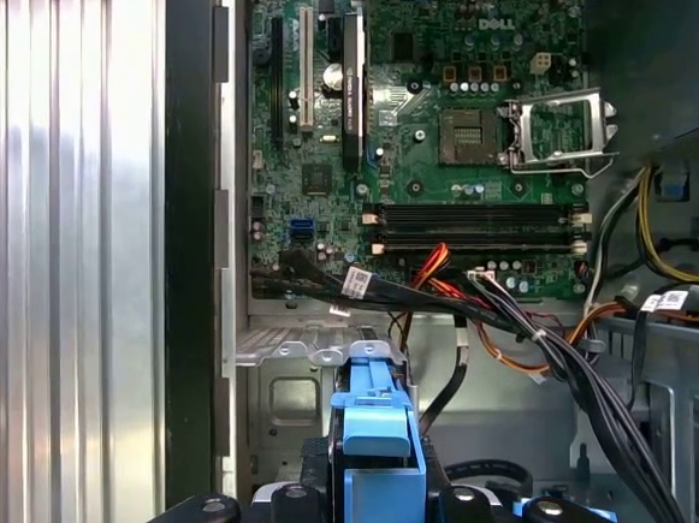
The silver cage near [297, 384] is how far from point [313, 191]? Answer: 5.6 in
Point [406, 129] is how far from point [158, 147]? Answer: 7.4 in
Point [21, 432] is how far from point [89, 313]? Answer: 4.1 in
